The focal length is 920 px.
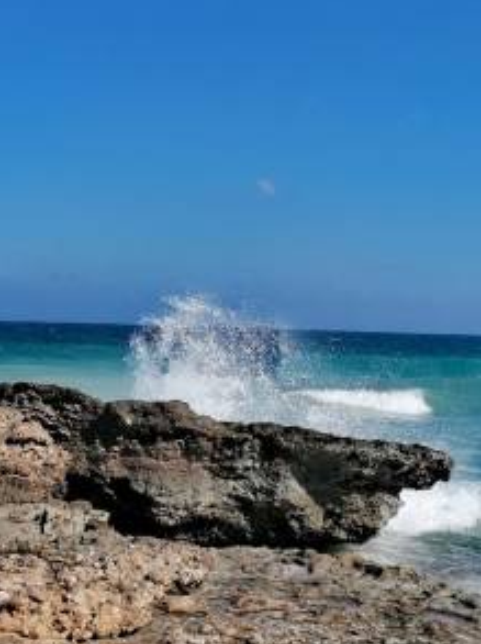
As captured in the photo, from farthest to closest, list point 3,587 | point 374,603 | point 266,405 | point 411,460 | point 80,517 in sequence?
point 266,405 > point 411,460 > point 80,517 > point 374,603 > point 3,587

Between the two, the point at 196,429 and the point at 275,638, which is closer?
the point at 275,638

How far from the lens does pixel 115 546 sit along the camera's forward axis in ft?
24.4

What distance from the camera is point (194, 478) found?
880cm

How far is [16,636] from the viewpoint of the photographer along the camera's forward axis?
189 inches

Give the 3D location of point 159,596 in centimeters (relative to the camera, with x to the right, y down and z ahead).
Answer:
(-52, 175, 584)

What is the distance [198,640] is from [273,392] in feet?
89.8

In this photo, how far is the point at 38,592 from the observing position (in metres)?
5.20

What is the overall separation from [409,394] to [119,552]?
34648mm

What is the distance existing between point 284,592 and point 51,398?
344cm

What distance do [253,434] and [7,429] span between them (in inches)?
94.7

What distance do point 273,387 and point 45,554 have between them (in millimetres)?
28283

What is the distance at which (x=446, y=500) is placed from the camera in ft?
44.8

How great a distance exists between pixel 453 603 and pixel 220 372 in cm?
1827

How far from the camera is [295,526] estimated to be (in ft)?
29.6

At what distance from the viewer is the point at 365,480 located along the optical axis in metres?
9.37

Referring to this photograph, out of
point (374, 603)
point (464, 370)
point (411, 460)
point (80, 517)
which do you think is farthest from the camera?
point (464, 370)

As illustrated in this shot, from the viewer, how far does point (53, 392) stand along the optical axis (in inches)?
360

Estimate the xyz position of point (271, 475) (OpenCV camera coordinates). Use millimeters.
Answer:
(291, 1508, 9029)

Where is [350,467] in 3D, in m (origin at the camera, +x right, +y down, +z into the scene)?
(1.09, 1.46, 9.32)

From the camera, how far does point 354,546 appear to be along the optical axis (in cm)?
1009

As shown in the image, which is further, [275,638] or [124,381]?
[124,381]

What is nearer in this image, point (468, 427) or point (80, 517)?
point (80, 517)
